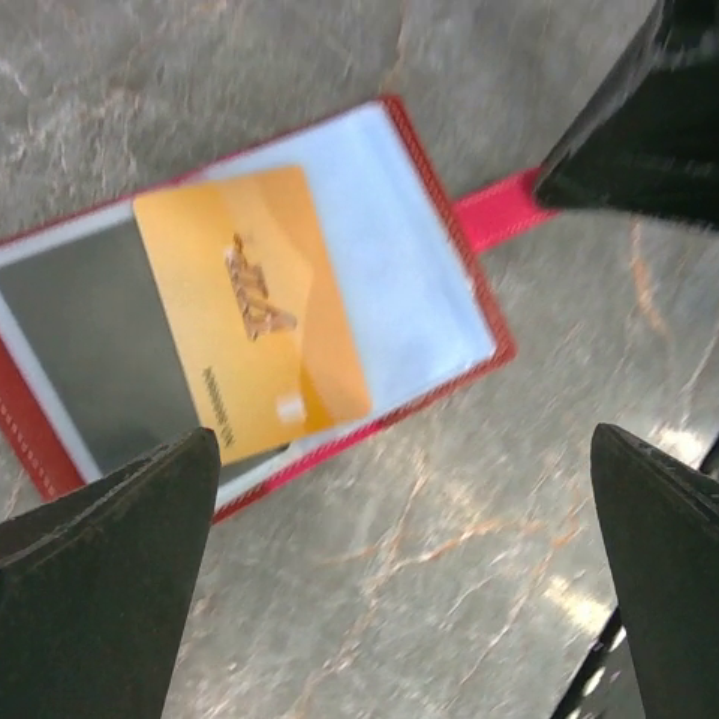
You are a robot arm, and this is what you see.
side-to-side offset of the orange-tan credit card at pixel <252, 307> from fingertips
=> left by 4.7 centimeters
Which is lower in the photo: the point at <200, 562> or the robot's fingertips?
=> the point at <200, 562>
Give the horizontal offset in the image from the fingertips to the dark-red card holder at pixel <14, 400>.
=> left by 11.1 centimeters
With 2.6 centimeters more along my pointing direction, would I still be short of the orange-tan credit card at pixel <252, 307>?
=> yes
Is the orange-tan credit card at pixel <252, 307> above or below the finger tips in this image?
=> above
